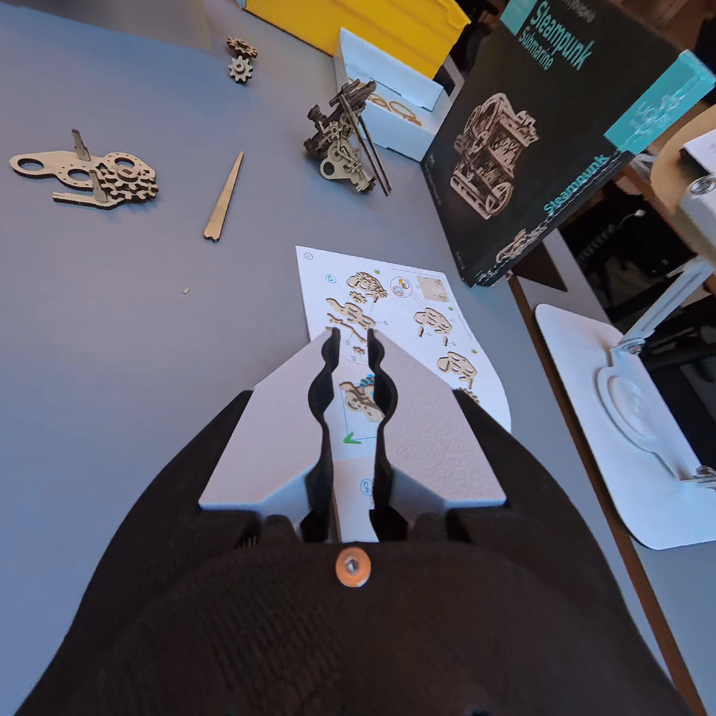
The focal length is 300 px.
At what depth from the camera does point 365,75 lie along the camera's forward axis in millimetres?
435

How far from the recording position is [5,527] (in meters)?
0.10

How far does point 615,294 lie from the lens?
2.48 m

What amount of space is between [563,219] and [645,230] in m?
1.63

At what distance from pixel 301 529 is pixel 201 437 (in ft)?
0.27

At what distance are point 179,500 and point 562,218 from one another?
294 mm

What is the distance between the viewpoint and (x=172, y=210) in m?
0.19

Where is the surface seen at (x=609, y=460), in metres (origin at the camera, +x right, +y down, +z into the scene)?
(0.205, 0.083, 0.245)

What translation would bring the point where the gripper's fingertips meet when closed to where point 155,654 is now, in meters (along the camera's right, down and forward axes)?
(-0.026, 0.054, -0.112)

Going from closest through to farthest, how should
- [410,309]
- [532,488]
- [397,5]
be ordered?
[532,488] → [410,309] → [397,5]

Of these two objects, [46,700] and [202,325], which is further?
[202,325]

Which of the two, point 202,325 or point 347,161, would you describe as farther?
point 347,161

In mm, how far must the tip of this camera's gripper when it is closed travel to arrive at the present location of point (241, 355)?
63

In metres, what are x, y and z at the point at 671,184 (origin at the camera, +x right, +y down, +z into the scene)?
(0.234, -0.129, 0.224)

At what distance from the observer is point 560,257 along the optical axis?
422 millimetres

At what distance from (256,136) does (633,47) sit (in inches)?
10.34

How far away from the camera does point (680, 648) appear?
190 mm

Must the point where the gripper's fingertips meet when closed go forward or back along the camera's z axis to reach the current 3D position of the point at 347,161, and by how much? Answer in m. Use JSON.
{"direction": "forward", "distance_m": 0.111}

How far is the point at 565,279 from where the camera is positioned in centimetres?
39.4

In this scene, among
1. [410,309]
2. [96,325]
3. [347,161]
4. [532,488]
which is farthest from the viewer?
[347,161]

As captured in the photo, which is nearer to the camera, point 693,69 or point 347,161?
point 693,69

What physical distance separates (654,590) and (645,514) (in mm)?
51

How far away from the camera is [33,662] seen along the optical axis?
9.0 centimetres

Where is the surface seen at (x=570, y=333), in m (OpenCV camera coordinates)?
(0.227, -0.027, 0.321)

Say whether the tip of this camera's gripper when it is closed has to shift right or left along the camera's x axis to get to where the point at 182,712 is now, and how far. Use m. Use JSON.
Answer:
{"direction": "left", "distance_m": 0.020}

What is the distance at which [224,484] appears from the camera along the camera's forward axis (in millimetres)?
67

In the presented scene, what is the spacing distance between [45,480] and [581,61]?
36.5cm
